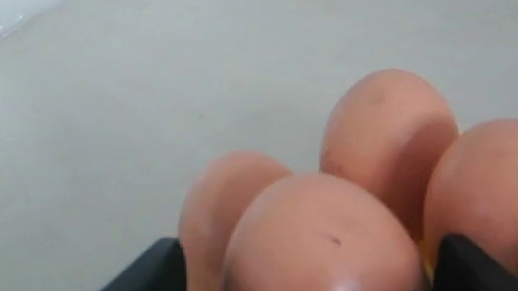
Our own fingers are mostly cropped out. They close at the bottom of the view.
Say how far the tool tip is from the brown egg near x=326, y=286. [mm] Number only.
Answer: 21
